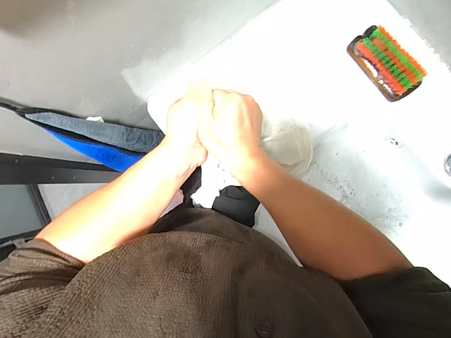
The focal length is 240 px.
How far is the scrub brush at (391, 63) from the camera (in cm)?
43.2
